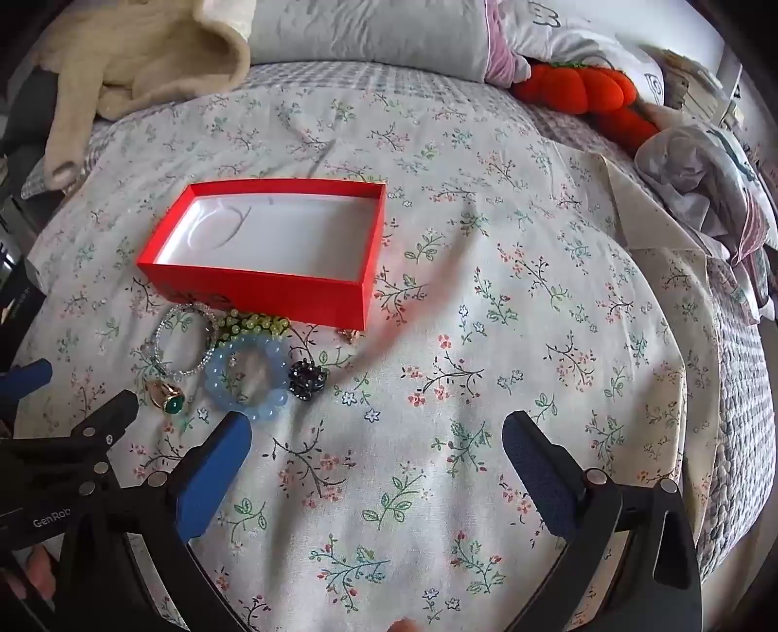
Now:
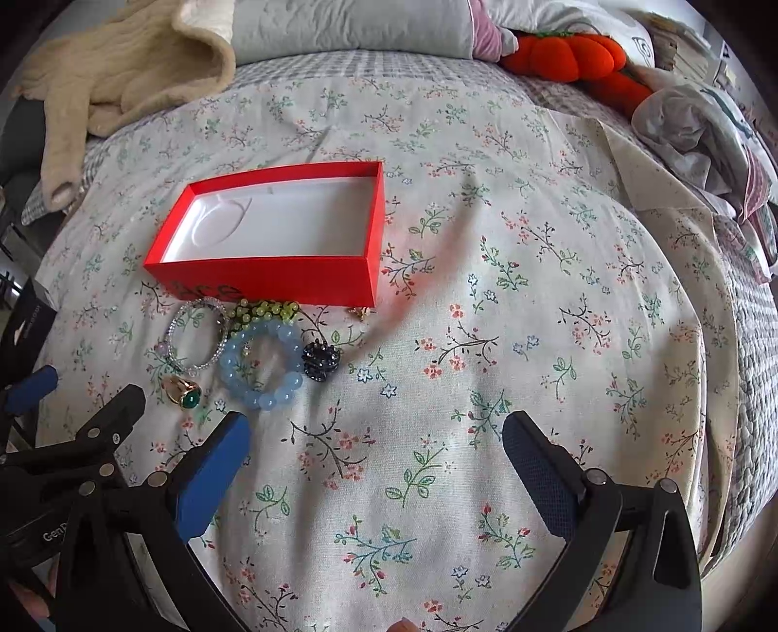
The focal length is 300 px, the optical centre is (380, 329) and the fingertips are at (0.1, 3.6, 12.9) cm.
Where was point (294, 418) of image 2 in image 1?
[276, 435]
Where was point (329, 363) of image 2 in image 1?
[315, 384]
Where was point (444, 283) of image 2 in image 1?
[434, 312]
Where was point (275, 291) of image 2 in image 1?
[266, 305]
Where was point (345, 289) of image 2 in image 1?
[337, 310]
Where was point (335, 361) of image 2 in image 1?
[321, 382]
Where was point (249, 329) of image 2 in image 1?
[237, 341]
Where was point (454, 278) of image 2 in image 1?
[445, 308]
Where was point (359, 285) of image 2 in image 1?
[351, 309]
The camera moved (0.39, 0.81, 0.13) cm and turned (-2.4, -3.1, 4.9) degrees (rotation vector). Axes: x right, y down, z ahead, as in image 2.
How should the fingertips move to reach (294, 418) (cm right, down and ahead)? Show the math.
Same point in image 1: (276, 435)
Lens distortion: too large to triangulate
Depth by eye ~ 17.9 cm
Right of the camera ~ -5.5 cm
Down from the camera ~ 5.7 cm
Offset = (right, down, depth) - fingertips = (-5.5, 5.7, 17.9) - (0.1, 3.6, 12.9) = (-5.6, 2.1, 5.0) cm
Between the fingers? no
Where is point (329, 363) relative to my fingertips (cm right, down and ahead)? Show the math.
Same point in image 1: (315, 384)
Lens distortion: too large to triangulate
Depth by eye ~ 18.3 cm
Right of the camera = (x - centre x) * depth / focal length = (329 - 380) * 18.3 / 300 = -3.1 cm
Down from the camera = (y - centre y) * depth / focal length = (363 - 329) * 18.3 / 300 = 2.1 cm
Offset = (right, down, depth) - fingertips = (-3.1, 2.1, 18.3) - (0.1, 3.6, 12.9) = (-3.2, -1.5, 5.4) cm
Between the fingers? no
